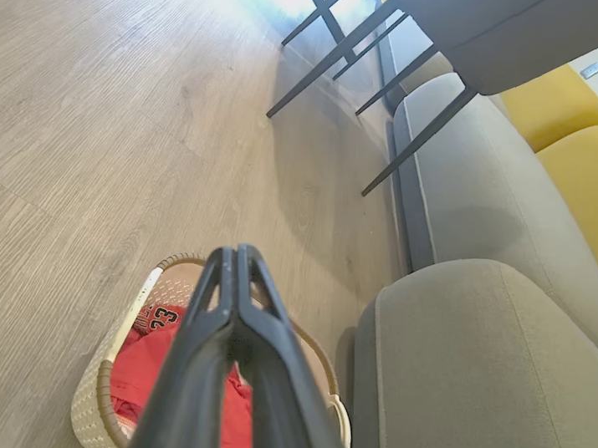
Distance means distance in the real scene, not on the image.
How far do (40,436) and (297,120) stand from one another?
1005mm

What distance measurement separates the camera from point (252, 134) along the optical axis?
3.283 feet

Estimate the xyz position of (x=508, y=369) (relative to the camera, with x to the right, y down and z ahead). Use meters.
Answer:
(0.277, 0.193, 0.585)

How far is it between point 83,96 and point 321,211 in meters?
0.611

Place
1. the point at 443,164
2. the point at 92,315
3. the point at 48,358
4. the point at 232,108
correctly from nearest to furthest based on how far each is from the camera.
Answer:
the point at 48,358 → the point at 92,315 → the point at 232,108 → the point at 443,164

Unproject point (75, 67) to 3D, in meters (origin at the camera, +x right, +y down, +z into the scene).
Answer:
(-0.412, -0.291, 0.690)

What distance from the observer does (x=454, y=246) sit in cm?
111.8

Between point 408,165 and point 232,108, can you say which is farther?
point 408,165

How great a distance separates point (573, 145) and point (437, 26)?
4.364 ft

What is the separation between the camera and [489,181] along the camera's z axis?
118.7 centimetres

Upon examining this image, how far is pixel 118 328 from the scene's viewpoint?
37.2 cm

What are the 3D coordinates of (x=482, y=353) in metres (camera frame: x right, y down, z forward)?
(0.253, 0.181, 0.609)

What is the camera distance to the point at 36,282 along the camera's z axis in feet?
1.546

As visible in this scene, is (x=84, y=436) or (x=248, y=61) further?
(x=248, y=61)

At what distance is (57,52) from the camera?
0.674 m

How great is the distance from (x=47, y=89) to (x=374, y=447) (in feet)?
2.522

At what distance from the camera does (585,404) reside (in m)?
0.591

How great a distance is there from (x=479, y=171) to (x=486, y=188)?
0.079 meters

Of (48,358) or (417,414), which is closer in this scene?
(48,358)

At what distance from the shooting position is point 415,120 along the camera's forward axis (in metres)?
1.627

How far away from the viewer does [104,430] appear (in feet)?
1.146

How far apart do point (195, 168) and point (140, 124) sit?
13.4 centimetres

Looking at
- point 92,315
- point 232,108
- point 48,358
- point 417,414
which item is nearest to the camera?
point 48,358
